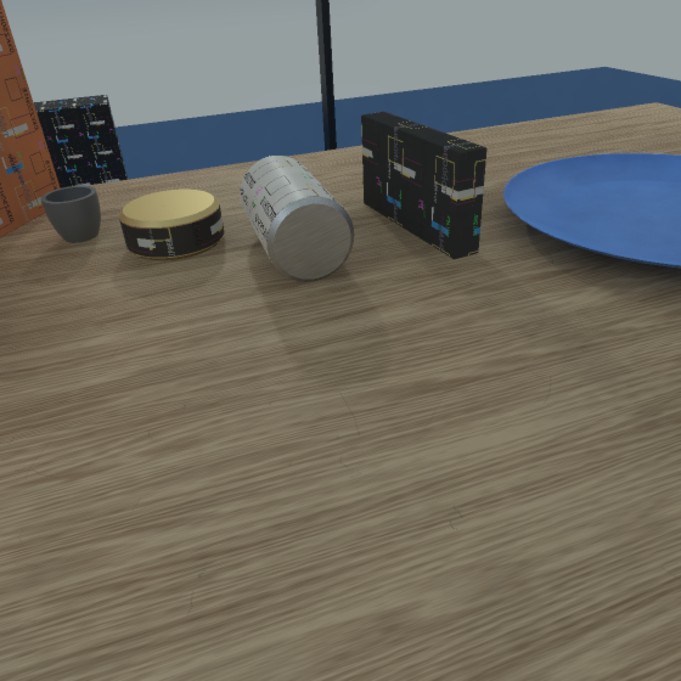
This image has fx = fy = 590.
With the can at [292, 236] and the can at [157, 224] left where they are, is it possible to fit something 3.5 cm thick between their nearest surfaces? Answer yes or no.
No.
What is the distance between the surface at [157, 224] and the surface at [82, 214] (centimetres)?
9.3 cm.
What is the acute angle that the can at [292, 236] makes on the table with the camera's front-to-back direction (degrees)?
16 deg.
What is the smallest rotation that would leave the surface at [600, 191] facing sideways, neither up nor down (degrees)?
90 deg.
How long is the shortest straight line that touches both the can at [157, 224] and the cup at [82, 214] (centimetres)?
3.2 cm.
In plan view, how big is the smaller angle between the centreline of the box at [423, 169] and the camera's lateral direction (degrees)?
64 deg.
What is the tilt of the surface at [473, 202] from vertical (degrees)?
0 deg.
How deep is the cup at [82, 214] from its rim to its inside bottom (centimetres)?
3.8 cm.
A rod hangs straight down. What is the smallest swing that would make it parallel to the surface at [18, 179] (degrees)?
0 deg.
